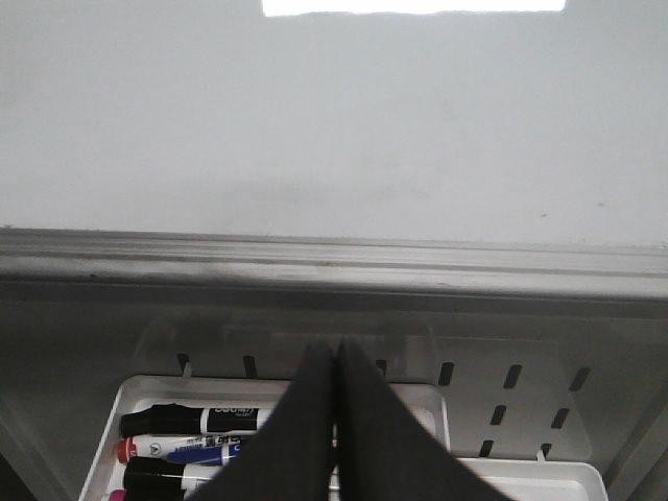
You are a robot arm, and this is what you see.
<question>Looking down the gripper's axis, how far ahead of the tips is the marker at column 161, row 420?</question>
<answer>15.1 centimeters</answer>
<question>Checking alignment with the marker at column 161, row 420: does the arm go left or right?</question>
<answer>left</answer>
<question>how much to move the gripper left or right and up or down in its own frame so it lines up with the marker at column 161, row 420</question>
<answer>10.3 centimeters to the left, 13.7 centimeters down</answer>
